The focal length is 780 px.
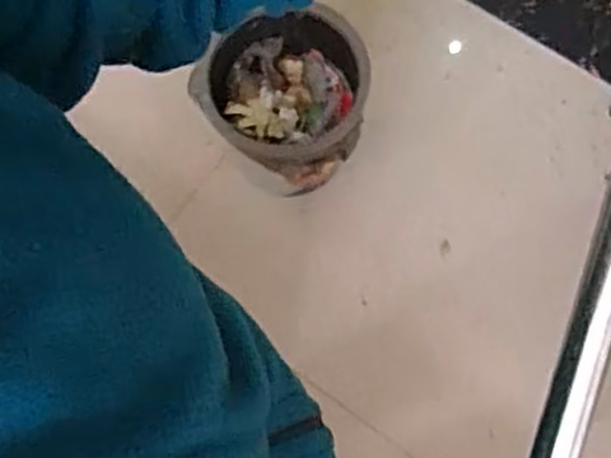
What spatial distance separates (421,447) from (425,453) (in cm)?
1.2

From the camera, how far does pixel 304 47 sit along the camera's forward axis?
1310 mm

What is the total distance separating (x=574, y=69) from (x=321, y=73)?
1.733 feet

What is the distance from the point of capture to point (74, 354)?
8.29 inches

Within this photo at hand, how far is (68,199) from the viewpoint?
0.233 metres

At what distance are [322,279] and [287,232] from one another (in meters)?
0.109

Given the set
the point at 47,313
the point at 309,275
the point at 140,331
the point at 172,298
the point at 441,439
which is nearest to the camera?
the point at 47,313

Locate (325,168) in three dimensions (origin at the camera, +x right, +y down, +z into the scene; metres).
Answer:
(0.034, -0.103, 1.341)

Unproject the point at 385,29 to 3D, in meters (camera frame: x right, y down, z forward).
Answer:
(0.154, -0.386, 1.528)

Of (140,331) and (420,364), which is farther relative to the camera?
(420,364)

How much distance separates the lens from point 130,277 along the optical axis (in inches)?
9.53

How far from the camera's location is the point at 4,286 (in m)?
0.203

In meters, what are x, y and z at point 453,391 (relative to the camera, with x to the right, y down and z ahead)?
(0.248, 0.271, 1.309)

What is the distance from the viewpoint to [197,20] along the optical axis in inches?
12.63

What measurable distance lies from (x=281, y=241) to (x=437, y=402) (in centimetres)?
39.8

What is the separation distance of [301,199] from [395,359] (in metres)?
0.336

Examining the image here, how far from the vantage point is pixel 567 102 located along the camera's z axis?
1485 mm

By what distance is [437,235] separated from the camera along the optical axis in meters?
1.396

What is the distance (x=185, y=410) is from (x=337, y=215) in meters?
1.209

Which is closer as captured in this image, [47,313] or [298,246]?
[47,313]

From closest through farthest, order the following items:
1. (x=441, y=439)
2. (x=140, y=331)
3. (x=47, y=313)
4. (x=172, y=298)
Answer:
(x=47, y=313) < (x=140, y=331) < (x=172, y=298) < (x=441, y=439)

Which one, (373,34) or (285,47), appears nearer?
(285,47)

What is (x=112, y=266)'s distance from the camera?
0.777ft
